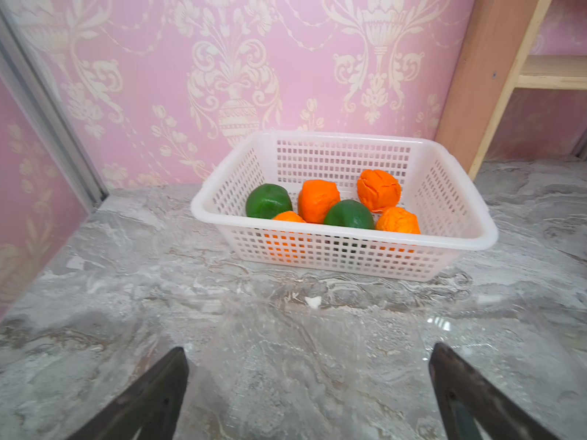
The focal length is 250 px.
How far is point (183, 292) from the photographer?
34.3cm

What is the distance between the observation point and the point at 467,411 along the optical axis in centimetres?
7.2

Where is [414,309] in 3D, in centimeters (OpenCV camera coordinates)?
(15.2, 10.5, 30.2)

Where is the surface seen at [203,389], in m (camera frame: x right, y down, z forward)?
(-0.088, 0.157, 0.253)

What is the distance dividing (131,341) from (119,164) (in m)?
0.395

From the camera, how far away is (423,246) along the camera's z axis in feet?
0.801

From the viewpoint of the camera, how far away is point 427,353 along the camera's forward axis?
26.3cm

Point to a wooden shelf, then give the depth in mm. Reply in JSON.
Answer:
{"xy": [493, 76], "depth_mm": 341}

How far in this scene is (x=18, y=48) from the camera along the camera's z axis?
0.409m

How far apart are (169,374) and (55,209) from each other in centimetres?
56.8

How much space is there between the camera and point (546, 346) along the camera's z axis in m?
0.258

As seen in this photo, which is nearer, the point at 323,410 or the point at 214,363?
the point at 323,410

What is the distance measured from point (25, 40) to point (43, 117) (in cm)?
10.9

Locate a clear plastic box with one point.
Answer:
[433,323]

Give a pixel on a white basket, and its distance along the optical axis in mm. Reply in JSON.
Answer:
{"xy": [341, 257], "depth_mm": 315}

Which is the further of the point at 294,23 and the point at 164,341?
the point at 294,23

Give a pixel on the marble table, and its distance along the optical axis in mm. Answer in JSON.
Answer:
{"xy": [93, 267], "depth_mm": 385}

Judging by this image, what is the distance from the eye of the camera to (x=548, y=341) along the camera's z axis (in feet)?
0.858

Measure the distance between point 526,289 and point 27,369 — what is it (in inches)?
23.39

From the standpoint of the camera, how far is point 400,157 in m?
0.428

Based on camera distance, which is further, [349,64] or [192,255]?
[349,64]
